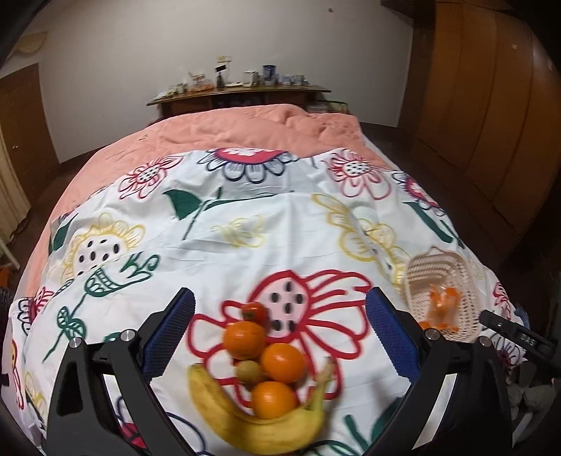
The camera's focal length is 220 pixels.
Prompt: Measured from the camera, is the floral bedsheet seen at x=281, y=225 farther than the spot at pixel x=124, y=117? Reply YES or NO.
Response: NO

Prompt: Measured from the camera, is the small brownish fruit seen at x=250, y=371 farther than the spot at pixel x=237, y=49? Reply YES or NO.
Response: NO

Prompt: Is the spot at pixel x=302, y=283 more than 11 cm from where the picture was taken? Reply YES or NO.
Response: YES

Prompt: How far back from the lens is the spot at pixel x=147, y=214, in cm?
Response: The spot at pixel x=147, y=214 sits about 42.5 cm away.

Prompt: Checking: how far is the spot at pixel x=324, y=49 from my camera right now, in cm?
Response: Estimated at 196.6 cm.

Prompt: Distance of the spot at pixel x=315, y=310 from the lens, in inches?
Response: Roughly 8.5 in from the viewpoint.

